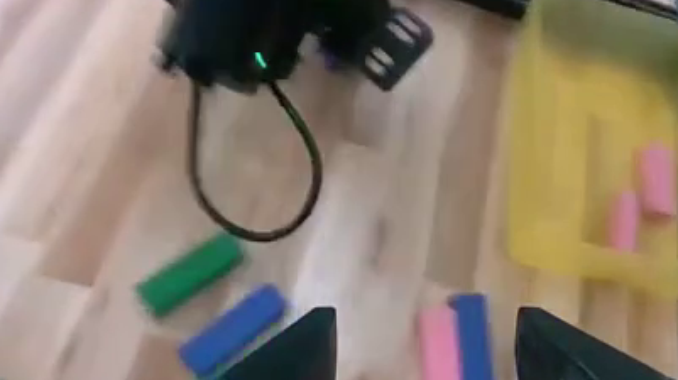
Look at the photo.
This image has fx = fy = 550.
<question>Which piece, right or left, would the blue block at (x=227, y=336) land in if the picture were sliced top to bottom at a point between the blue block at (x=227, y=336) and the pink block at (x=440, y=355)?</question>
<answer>left</answer>
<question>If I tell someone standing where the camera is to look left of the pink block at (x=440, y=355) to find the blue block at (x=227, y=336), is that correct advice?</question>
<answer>yes</answer>
